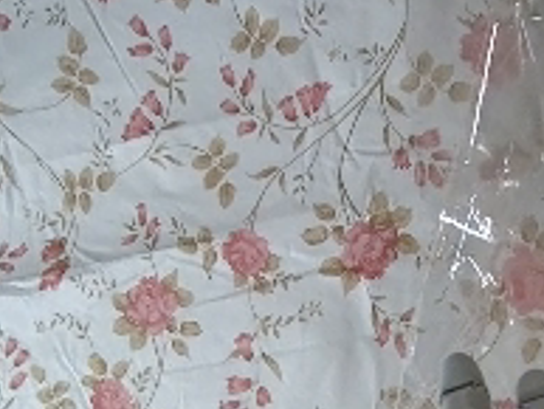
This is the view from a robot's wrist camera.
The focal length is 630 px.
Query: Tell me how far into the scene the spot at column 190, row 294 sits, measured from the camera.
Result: Somewhere near 67.8 cm.
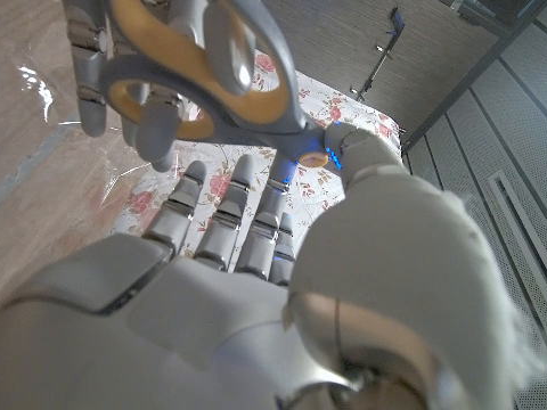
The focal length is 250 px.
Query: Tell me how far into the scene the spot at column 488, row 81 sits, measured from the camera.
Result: Somewhere near 162.6 cm.
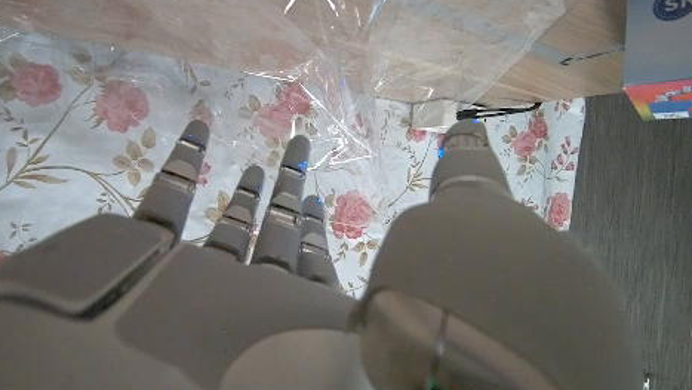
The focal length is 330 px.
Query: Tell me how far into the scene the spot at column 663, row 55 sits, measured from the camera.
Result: Somewhere near 22.0 cm.
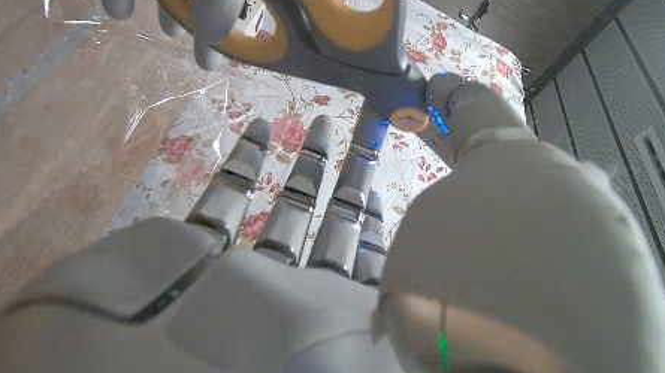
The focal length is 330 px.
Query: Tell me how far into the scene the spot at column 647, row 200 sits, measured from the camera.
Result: Somewhere near 117.8 cm.
